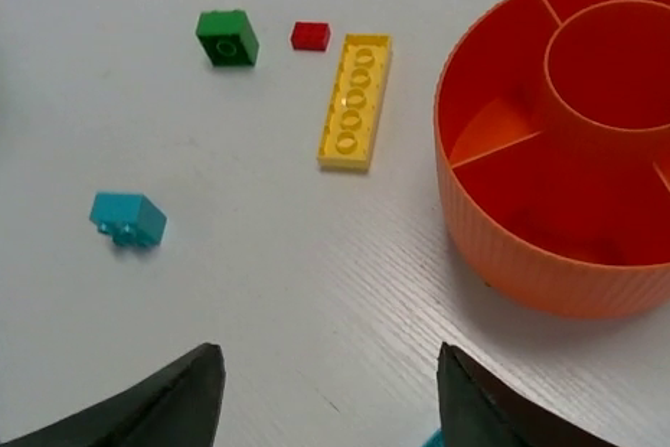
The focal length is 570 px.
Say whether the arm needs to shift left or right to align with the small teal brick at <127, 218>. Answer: Left.
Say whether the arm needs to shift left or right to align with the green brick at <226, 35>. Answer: Left.
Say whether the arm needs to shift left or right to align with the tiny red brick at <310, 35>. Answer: Left.
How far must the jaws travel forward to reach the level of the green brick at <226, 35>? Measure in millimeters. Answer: 283 millimeters.
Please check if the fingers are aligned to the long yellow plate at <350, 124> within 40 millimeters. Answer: No.
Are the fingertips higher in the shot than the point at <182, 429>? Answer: Yes.
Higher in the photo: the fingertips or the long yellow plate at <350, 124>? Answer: The long yellow plate at <350, 124>.
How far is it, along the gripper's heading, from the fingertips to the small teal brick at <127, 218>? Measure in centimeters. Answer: 16 centimeters.
